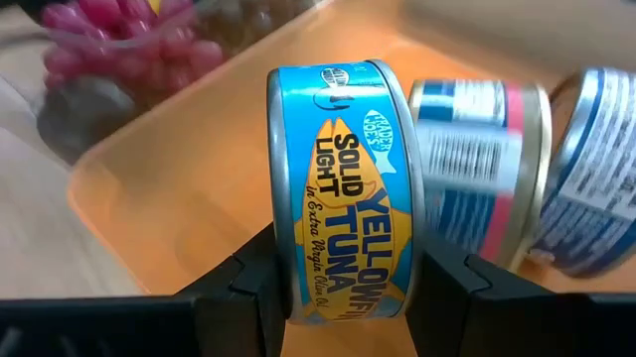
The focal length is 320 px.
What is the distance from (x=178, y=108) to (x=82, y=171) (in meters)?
0.044

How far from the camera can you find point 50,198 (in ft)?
0.632

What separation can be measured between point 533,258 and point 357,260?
101mm

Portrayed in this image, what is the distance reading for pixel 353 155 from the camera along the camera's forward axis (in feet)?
0.241

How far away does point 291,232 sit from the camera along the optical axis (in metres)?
0.072

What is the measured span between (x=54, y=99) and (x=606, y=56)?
12.00 inches

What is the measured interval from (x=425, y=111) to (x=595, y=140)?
53 mm

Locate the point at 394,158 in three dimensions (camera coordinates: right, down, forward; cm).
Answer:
(1.8, -0.4, 7.4)

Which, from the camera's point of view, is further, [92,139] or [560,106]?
[92,139]

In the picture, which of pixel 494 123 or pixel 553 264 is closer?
pixel 494 123

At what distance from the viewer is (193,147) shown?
156mm

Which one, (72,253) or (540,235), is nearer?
(540,235)

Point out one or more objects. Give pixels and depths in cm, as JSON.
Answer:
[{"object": "tuna can", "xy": [342, 188], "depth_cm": 7.2}, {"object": "orange bin", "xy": [179, 149], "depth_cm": 15.0}]

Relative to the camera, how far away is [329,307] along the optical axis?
0.081 m

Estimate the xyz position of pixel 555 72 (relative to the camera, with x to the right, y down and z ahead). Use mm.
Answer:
(158, -68, 212)

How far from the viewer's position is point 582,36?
19.1 centimetres

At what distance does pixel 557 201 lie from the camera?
0.107 metres

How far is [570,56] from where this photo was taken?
0.659 ft
